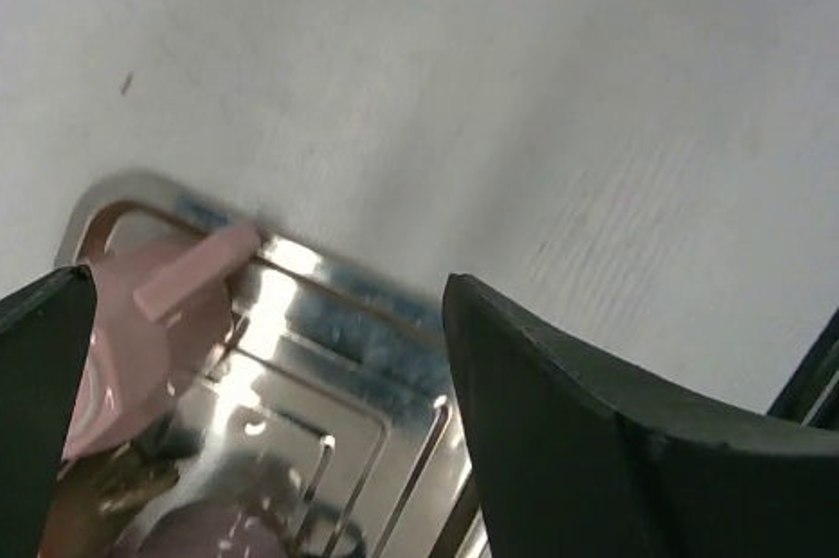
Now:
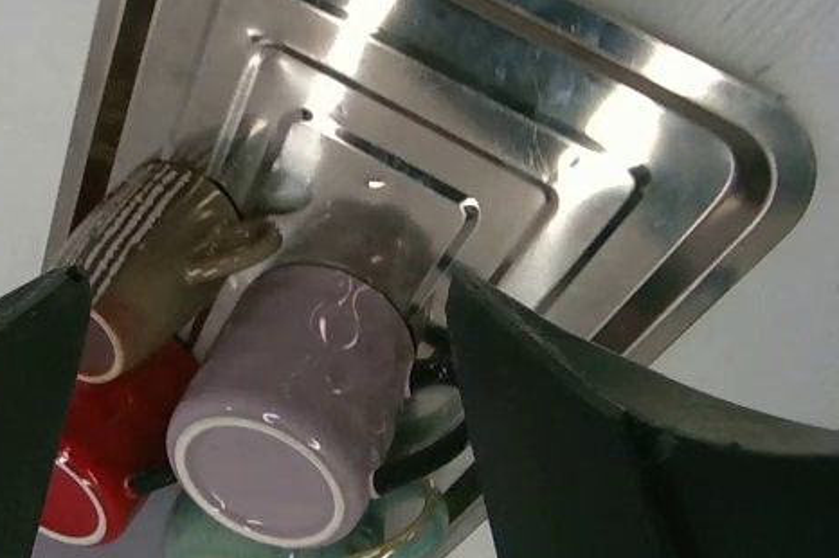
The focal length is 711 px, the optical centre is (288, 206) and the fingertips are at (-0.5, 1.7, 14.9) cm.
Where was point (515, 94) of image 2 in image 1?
[349, 349]
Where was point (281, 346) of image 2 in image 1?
out of view
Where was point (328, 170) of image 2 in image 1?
[218, 421]
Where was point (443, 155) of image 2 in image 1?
[304, 400]
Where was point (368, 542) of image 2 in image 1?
out of view
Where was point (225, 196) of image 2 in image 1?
[134, 448]
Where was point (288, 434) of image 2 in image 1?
out of view
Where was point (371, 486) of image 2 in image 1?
out of view
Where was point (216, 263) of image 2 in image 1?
[123, 496]
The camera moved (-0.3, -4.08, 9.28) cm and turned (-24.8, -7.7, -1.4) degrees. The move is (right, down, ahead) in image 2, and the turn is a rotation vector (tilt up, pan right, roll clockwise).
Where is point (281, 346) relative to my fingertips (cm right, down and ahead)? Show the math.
Same point in image 1: out of view, so can't triangulate
Depth ≈ 27.8 cm
Right of the camera = (x - centre x) × depth / focal length = (281 - 288) × 27.8 / 711 = -0.3 cm
Down from the camera = (y - centre y) × depth / focal length = (346 - 206) × 27.8 / 711 = 5.5 cm
Offset = (right, down, depth) - fingertips = (-0.3, 5.5, 27.8) - (-0.5, 1.7, 14.9) = (0.2, 3.8, 12.9) cm
Between the fingers? no
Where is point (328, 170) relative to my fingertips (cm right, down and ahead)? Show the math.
Same point in image 1: (218, 421)
Lens distortion: small
With the camera's turn undone = (218, 421) rotated by (24.8, 7.7, 1.4) degrees = (315, 105)
Shift in y = 105 - 170 = -65 px
Pixels from centre = 105 - 206 = -101 px
Depth = (focal length × move down - pixels from centre × move ahead) / shift = (711 × (-4.08) - (-101) × 9.28) / (-65) = (-2900.88 - (-937.28)) / (-65) = -1963.6 / (-65) = 30.2 cm
Right of the camera = (x - centre x) × depth / focal length = (328 - 288) × 30.2 / 711 = 1.7 cm
Down from the camera = (y - centre y) × depth / focal length = (170 - 206) × 30.2 / 711 = -1.5 cm
Offset = (right, down, depth) - fingertips = (1.7, -1.5, 30.2) - (-0.5, 1.7, 14.9) = (2.2, -3.2, 15.3) cm
Between the fingers? no
